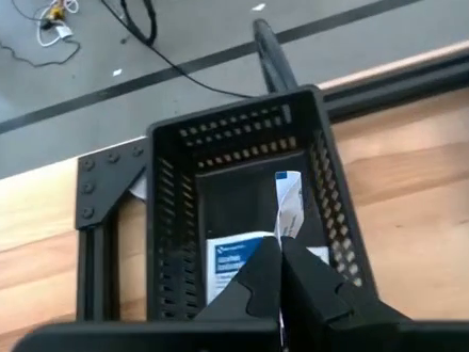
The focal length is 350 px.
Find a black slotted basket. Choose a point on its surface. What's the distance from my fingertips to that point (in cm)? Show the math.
Where the fingertips would meet: at (281, 255), depth: about 11.0 cm
Black slotted basket: at (223, 147), depth: about 23.9 cm
Forward = object depth - fingertip depth = 23.9 - 11.0 = 12.9 cm
Right of the fingertips: about -2.8 cm
Down from the fingertips: about -5.2 cm
Total distance = sqrt(forward^2 + right^2 + down^2) = sqrt(12.9^2 + (-2.8)^2 + (-5.2)^2) = 14.2 cm
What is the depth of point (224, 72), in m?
1.442
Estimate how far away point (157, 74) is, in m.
1.532
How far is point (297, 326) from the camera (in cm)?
8.0
